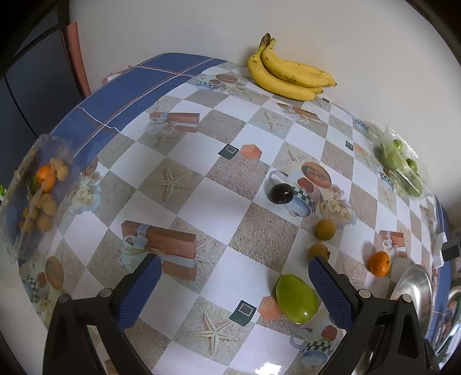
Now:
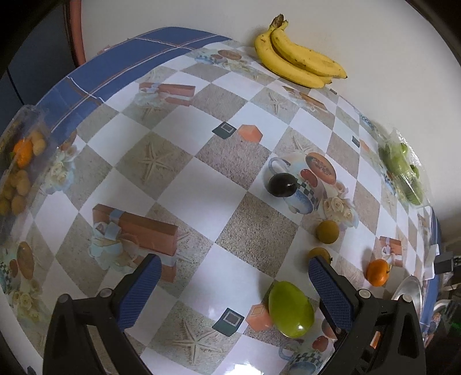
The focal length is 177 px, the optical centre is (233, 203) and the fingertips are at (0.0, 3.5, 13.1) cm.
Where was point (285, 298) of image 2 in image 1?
[291, 291]
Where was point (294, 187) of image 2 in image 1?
[291, 195]
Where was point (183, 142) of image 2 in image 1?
[195, 164]
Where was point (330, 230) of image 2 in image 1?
[327, 228]
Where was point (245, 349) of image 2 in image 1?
[259, 338]
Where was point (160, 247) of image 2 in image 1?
[182, 252]
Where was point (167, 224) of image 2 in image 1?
[187, 233]
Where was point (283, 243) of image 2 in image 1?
[286, 242]
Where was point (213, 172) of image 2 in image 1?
[222, 188]
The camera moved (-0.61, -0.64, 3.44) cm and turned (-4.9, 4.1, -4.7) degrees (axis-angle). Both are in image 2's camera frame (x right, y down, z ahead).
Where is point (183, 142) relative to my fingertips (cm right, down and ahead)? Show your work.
Same point in image 1: (195, 164)
Lens distortion: small
With the camera's turn undone = (195, 164) rotated by (4.9, -4.1, 4.7) degrees = (185, 143)
Parallax in x = 185 - 183 = 2 px, too small to triangulate
Depth by eye ≈ 18.2 cm
Right of the camera ≈ -5.5 cm
Down from the camera ≈ -6.7 cm
Offset = (right, down, depth) - fingertips = (-5.5, -6.7, 18.2) - (0.0, 3.5, 13.1) = (-5.5, -10.2, 5.1) cm
Would the fingertips close on that exact spot? no
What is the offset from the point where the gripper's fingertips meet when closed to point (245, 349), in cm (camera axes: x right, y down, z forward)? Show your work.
Same point in image 1: (259, 338)
Lens distortion: too large to triangulate
Depth by eye ≈ 12.4 cm
Right of the camera ≈ 1.1 cm
Down from the camera ≈ 13.7 cm
Offset = (right, down, depth) - fingertips = (1.1, 13.7, 12.4) - (0.0, 3.5, 13.1) = (1.1, 10.2, -0.7) cm
Would the fingertips close on that exact spot? no
